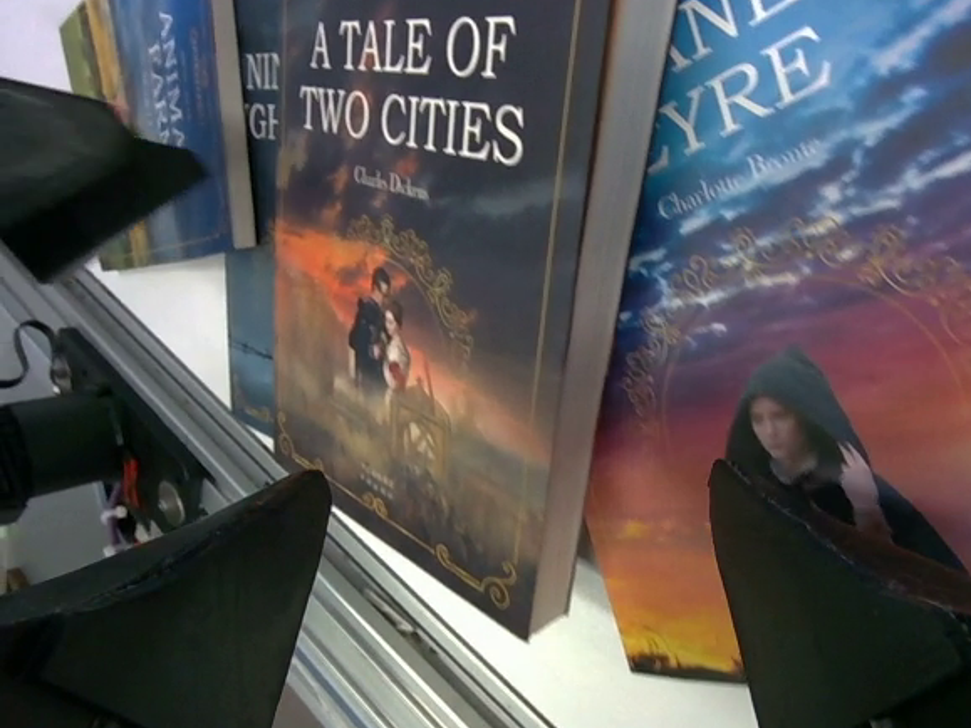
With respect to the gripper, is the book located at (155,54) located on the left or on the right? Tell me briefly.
Left, that's it.
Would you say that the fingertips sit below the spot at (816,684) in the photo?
Nope.
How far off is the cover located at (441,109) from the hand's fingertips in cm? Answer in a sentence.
The fingertips are 9.8 centimetres from the cover located at (441,109).
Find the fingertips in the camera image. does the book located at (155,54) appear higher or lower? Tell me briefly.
In the camera image, the book located at (155,54) appears higher than the fingertips.
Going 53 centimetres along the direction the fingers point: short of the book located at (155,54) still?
Nope
